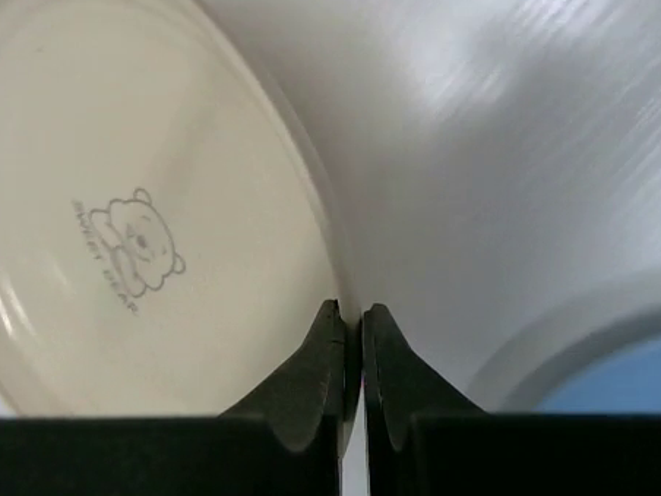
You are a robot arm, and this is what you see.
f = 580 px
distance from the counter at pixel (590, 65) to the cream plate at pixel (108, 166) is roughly 15.3 centimeters
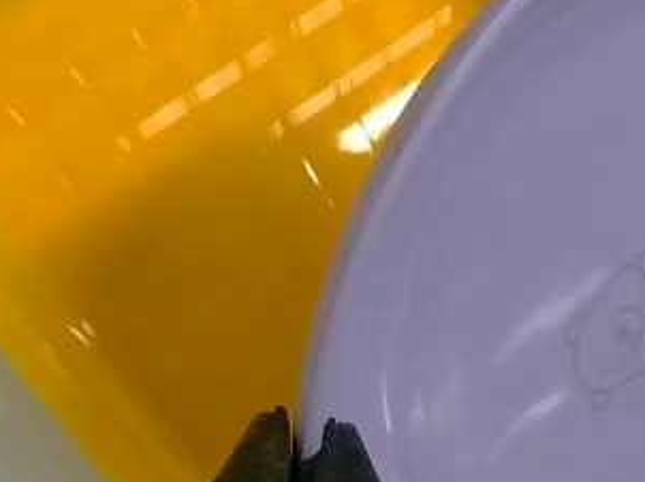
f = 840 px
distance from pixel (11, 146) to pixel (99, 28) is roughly 5.2 centimeters
